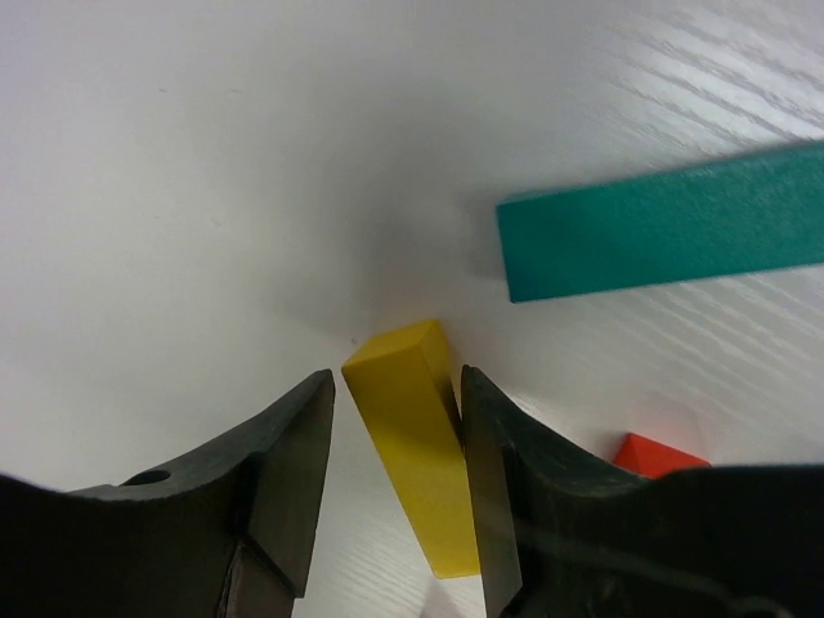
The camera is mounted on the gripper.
fingertips to the yellow bar at (419,478):
1 in
the teal bar at (657,237) horizontal side vs hand:
right
range to the teal bar at (657,237):
4 in
